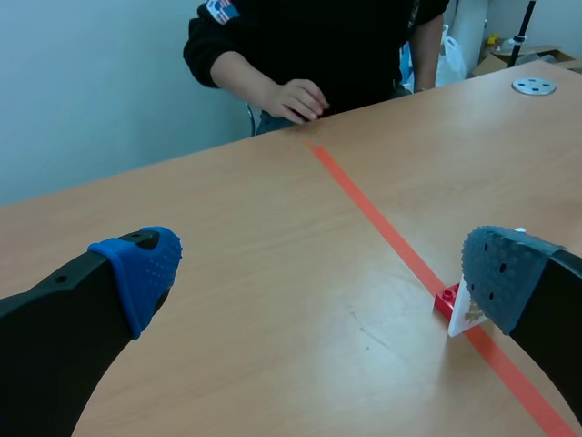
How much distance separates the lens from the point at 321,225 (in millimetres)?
480

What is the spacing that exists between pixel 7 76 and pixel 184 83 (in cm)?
40.3

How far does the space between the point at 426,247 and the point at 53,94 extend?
2.977ft

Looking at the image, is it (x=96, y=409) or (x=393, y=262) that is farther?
(x=393, y=262)

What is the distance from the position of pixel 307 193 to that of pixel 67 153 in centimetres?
73.9

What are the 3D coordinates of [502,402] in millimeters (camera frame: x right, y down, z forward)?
(177, 150, 301)

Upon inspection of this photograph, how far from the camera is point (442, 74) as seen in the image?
6.825 feet

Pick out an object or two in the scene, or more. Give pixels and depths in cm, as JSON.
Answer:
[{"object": "card", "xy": [463, 314], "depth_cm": 33.4}]

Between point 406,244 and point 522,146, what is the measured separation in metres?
0.305

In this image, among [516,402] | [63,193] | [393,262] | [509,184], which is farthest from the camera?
[63,193]

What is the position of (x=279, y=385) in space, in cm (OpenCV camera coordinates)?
(-1.4, 14.8, 33.2)

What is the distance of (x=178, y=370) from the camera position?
35.2cm

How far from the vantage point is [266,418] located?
31.2 centimetres

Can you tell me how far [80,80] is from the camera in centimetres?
86.1

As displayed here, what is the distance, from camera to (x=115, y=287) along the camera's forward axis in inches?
3.41

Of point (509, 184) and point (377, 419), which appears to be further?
point (509, 184)

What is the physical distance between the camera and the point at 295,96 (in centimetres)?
64.5

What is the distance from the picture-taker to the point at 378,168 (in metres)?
0.562
